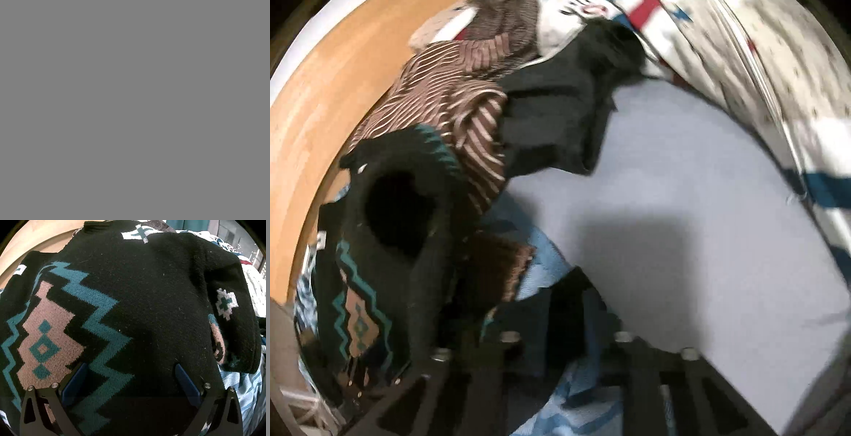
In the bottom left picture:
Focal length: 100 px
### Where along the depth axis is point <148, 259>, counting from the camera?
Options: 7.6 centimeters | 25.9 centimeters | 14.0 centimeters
14.0 centimeters

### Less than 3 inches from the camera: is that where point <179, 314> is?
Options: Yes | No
No

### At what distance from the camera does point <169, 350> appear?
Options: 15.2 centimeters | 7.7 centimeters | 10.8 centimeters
10.8 centimeters

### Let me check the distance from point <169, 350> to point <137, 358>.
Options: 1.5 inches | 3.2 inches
1.5 inches

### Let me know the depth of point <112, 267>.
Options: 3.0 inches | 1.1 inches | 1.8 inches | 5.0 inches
5.0 inches

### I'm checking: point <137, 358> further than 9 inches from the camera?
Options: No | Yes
No

